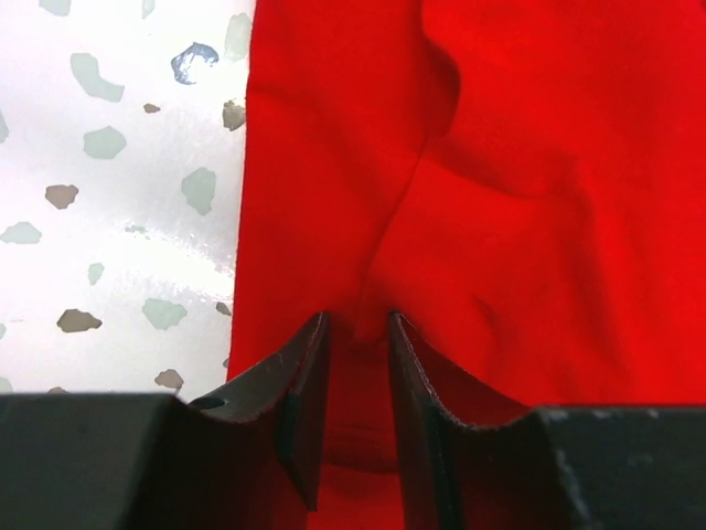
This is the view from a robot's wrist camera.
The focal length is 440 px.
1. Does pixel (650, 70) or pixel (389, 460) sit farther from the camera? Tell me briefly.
Pixel (389, 460) sits farther back.
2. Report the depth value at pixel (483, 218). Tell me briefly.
Looks like 5.5 inches.
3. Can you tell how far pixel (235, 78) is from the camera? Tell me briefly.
Close to 5.6 inches.
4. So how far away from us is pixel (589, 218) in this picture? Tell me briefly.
About 5.3 inches.
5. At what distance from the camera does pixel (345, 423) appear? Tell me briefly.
The camera is 6.2 inches from pixel (345, 423).
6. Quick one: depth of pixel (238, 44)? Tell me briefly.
It's about 5.5 inches away.
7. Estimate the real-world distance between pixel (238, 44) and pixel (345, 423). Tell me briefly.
Just about 5.3 inches.
